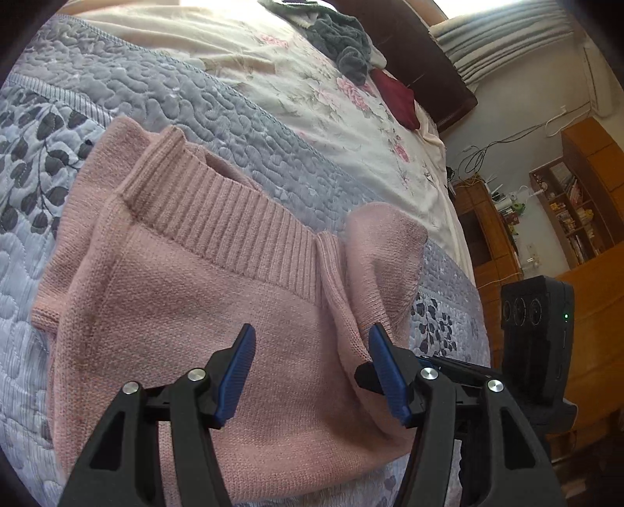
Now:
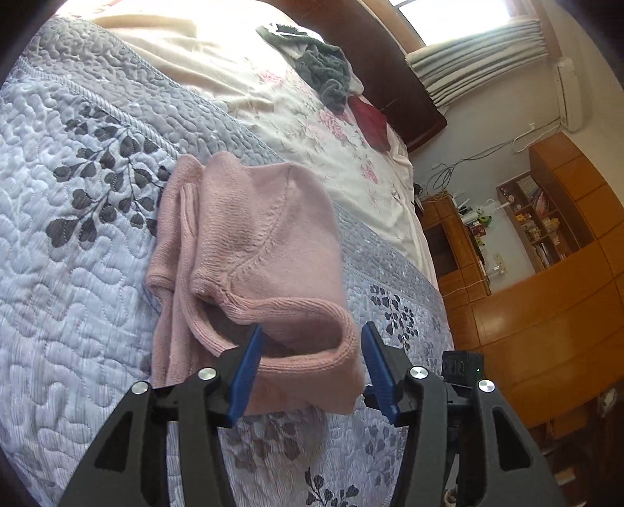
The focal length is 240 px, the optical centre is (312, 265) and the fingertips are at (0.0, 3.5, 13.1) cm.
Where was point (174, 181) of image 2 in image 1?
[92, 154]
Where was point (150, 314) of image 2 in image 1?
[44, 364]
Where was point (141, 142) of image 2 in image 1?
[66, 116]
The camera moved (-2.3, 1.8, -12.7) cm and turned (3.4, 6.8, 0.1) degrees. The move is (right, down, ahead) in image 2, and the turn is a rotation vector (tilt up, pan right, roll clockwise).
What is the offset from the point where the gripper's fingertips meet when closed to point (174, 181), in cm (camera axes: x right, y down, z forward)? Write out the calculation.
In image 1: (92, 154)
Lens distortion: too large to triangulate
Depth by eye ≈ 21.0 cm
Right of the camera ≈ -14.4 cm
Down from the camera ≈ -8.8 cm
From the fingertips = (right, down, depth) − fingertips = (-14.4, -8.8, 21.0) − (0.0, 3.5, 13.1) = (-14.4, -12.3, 7.9) cm
If I closed now, would that point be between the fingertips? no
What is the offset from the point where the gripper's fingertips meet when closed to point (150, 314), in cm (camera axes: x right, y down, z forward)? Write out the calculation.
In image 1: (44, 364)
Lens distortion: too large to triangulate
Depth by eye ≈ 16.3 cm
Right of the camera ≈ -13.4 cm
Down from the camera ≈ 4.0 cm
From the fingertips = (right, down, depth) − fingertips = (-13.4, 4.0, 16.3) − (0.0, 3.5, 13.1) = (-13.4, 0.5, 3.2) cm
If I closed now, would that point be between the fingertips? no
